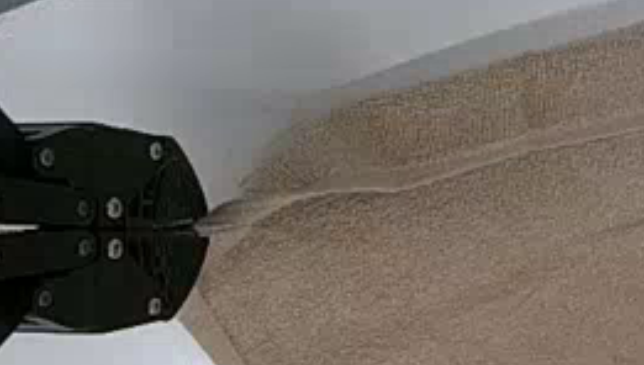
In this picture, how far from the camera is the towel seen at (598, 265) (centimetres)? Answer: 28
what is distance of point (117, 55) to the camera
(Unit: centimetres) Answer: 23
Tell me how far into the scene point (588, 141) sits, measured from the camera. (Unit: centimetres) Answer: 25
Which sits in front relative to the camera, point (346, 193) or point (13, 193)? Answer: point (13, 193)
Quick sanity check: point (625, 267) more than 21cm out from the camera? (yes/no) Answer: yes
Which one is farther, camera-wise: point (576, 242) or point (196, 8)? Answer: point (576, 242)
